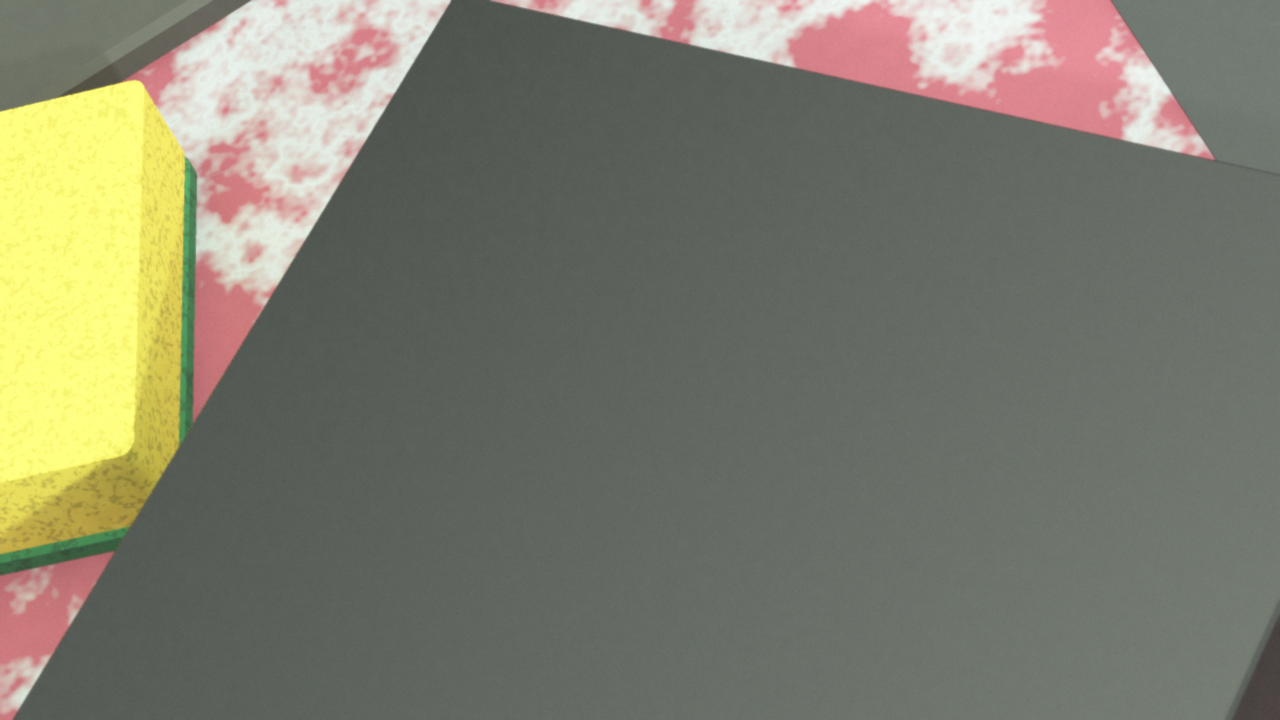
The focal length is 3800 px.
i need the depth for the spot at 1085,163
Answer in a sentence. It's 0.668m away.
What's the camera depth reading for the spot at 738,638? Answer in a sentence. I'd say 0.632m.
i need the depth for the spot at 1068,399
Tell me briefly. Somewhere near 0.641m.
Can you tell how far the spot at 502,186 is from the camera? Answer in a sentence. That's 0.703m.
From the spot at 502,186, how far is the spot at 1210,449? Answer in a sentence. I get 0.149m.
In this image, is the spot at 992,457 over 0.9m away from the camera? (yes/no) No.
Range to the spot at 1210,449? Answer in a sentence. It's roughly 0.627m from the lens.
